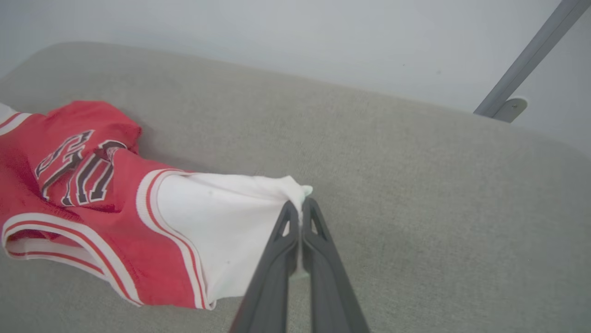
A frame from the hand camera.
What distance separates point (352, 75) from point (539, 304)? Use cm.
45.2
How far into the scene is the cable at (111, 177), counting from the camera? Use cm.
Cable not visible
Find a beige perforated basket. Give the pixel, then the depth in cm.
Not found
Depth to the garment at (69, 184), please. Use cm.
21.5
